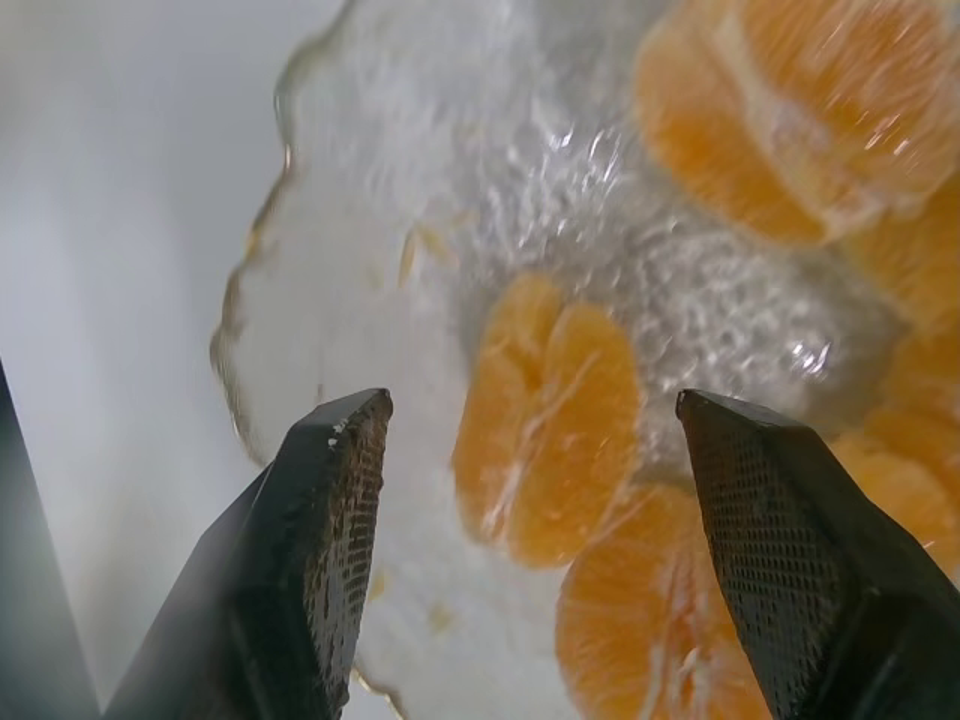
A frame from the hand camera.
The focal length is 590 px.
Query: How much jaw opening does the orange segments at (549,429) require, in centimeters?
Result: 4.2 centimeters
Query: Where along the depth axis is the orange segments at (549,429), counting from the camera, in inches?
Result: 5.2 inches
